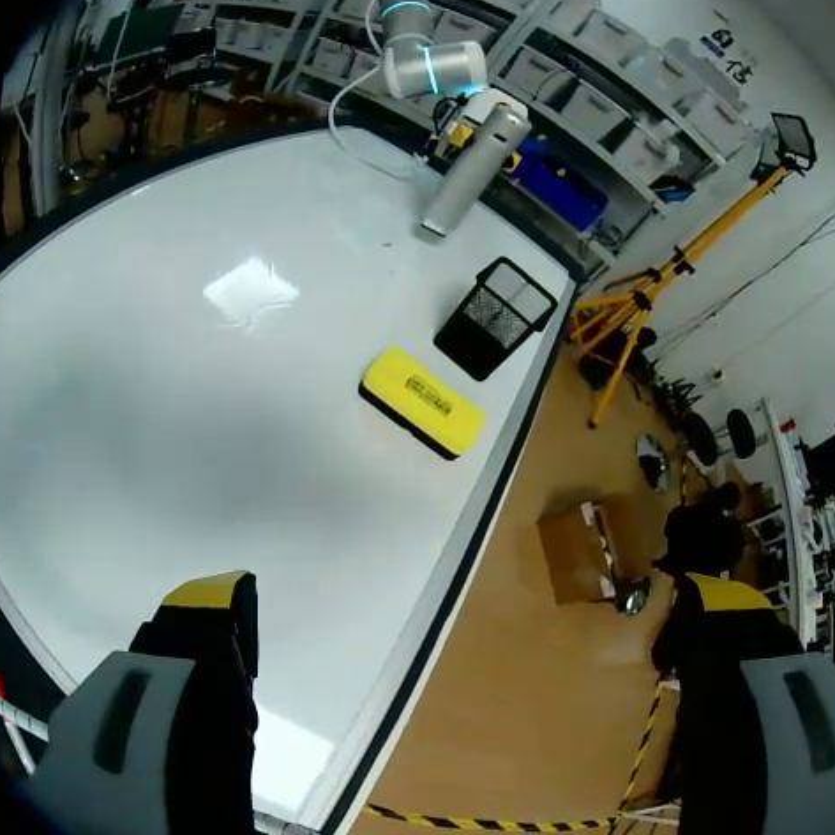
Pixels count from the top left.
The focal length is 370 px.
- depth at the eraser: 313 millimetres.
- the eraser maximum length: 112 millimetres.
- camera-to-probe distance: 360 millimetres.
